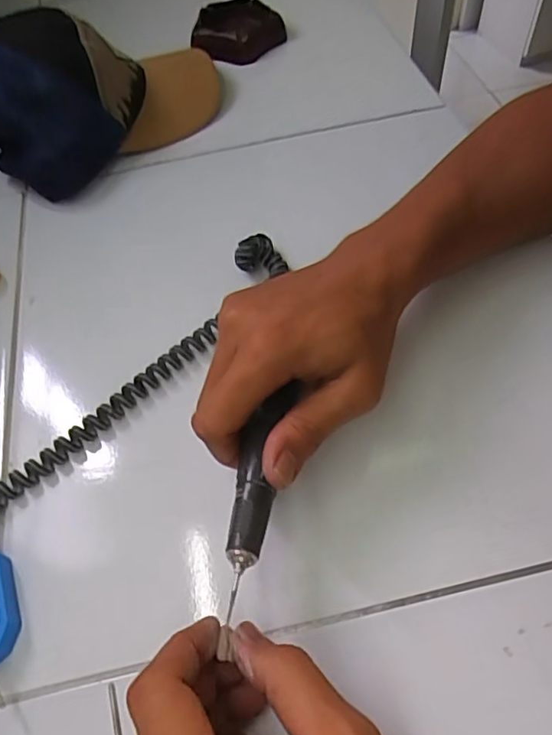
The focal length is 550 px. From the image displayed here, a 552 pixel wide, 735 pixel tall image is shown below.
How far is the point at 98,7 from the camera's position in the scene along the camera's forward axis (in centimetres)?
76.2

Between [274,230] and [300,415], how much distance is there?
0.35 metres

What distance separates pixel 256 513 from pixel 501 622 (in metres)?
0.13

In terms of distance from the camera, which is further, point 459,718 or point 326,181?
point 326,181

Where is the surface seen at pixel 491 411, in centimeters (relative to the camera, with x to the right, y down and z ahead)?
(13.3, 2.6, 34.3)

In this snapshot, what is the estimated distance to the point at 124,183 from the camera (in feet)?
1.61

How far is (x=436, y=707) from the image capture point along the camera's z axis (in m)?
0.26

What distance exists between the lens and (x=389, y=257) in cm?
30.5

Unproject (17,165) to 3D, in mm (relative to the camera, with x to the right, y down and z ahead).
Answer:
(-224, -176, 464)

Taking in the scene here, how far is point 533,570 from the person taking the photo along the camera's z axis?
0.941ft

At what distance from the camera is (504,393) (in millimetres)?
349

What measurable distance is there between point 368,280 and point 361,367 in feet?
0.16

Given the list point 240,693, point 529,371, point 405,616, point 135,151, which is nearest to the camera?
point 240,693

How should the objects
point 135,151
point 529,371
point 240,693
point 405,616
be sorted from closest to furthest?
point 240,693 < point 405,616 < point 529,371 < point 135,151

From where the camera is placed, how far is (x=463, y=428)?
33.8 centimetres

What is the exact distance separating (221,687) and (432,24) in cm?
139.7

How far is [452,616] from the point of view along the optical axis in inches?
10.90

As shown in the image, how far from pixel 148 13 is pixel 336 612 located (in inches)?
33.28

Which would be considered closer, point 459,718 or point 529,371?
point 459,718

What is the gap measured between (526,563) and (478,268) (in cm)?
19.0

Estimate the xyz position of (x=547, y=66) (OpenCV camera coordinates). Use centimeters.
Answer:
(98.3, -109.1, 198.0)

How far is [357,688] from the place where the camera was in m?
0.26

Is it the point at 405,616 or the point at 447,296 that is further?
the point at 447,296
